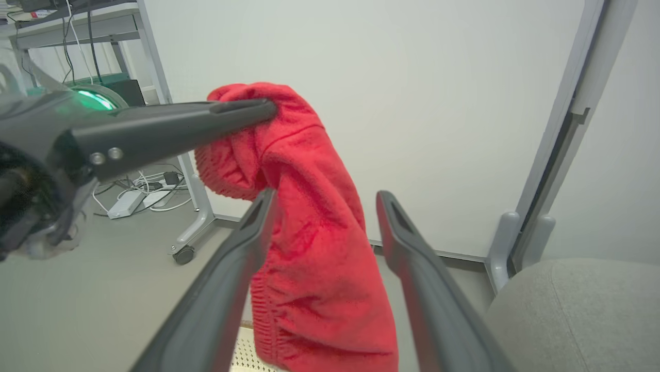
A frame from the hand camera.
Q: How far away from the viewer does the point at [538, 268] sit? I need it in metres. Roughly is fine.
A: 0.37 m.
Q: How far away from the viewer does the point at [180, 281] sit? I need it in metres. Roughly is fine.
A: 0.77 m.
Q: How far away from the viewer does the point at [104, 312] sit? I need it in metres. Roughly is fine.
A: 0.68 m.
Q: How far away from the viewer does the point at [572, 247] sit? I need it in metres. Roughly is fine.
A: 0.61 m.
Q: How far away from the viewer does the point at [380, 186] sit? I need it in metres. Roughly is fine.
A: 0.68 m.
